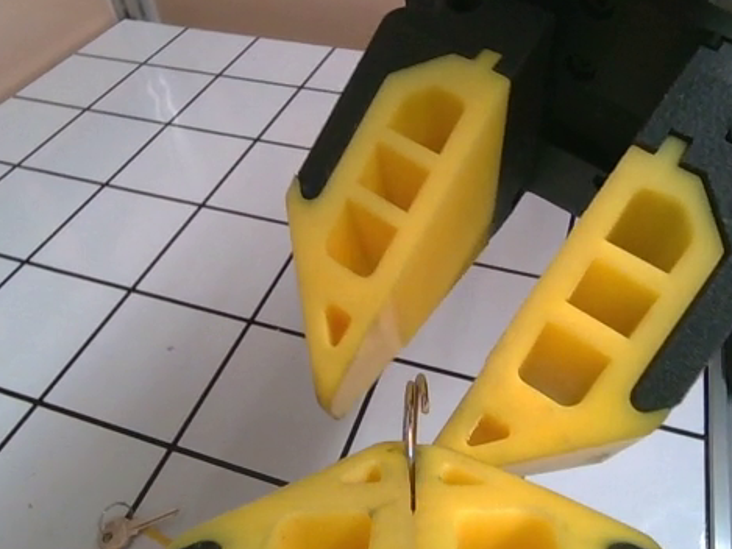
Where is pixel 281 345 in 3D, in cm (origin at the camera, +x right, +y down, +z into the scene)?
(-5.6, 4.8, 42.2)

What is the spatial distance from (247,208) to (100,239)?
119 mm

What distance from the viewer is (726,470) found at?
339 millimetres

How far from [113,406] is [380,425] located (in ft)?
0.56

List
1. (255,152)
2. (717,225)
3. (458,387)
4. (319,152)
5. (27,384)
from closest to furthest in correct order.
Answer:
(717,225)
(319,152)
(458,387)
(27,384)
(255,152)

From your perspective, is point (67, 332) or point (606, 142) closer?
point (606, 142)

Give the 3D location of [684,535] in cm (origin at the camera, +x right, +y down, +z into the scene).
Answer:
(16.7, 13.7, 31.8)

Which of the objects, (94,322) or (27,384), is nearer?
(27,384)

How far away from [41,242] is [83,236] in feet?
0.11

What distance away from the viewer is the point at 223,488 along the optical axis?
1.170ft

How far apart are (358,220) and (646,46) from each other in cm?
5.9

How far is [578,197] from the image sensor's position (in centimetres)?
14.6

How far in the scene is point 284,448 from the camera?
0.37 meters

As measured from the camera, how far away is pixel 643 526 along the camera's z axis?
0.32 m

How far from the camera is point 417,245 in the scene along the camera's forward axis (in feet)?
0.33

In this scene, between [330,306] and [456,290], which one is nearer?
[330,306]

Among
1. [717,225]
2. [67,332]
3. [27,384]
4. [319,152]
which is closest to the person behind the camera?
[717,225]

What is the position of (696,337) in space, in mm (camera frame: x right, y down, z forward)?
(48, 9, 86)

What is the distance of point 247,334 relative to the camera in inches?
16.97

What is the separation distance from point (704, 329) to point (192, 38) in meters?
0.77

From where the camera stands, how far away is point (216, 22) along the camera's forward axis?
821mm

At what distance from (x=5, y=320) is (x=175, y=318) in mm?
124

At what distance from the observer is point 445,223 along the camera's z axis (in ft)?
0.36
